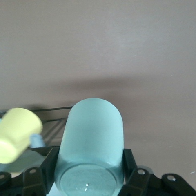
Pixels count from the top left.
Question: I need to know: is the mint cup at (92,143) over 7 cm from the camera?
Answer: Yes.

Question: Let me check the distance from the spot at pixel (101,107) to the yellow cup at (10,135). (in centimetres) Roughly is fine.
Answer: approx 18 cm

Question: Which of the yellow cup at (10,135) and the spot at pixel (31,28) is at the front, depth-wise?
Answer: The yellow cup at (10,135) is closer.

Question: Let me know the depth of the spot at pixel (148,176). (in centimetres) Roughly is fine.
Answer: Around 11 cm.

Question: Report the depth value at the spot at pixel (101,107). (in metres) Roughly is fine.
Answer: Roughly 0.17 m.

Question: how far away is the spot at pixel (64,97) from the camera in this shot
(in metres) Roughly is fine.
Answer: That's 0.40 m.

